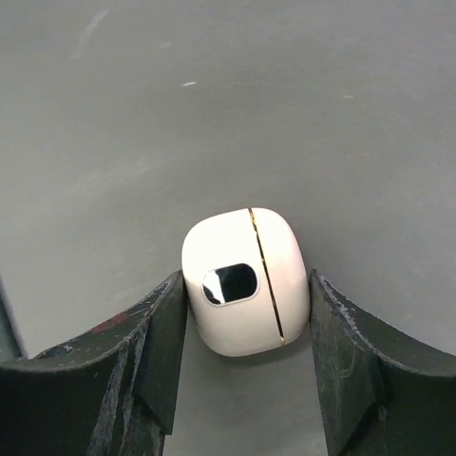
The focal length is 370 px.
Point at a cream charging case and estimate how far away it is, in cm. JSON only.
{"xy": [244, 273], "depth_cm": 12.9}
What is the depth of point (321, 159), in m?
0.165
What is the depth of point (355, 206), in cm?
16.3
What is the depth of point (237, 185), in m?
0.161
